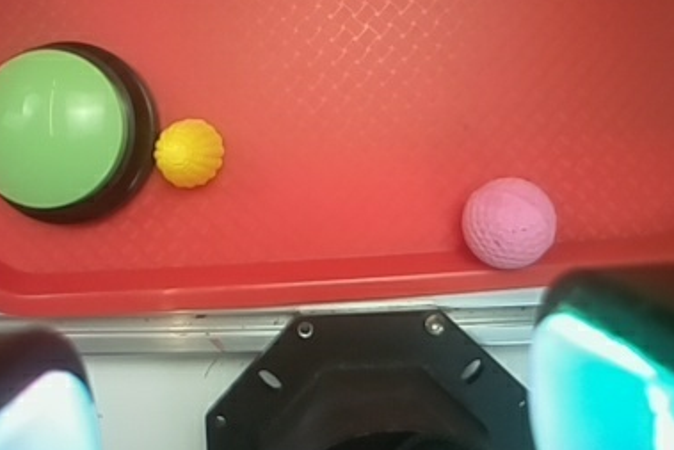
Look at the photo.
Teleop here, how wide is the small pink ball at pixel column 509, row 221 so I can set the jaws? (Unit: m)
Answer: I'd estimate 0.043 metres.
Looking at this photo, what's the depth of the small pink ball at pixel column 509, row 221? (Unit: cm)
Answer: About 26.2 centimetres from the camera.
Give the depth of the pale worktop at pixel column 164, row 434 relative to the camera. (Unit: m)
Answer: It's 0.288 metres away.
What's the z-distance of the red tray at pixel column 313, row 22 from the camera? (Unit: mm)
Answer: Roughly 294 millimetres from the viewpoint.
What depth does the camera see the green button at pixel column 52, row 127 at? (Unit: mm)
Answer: The camera is 254 millimetres from the green button at pixel column 52, row 127.
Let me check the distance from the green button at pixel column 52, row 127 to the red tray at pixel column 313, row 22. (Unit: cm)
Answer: About 13.2 centimetres.
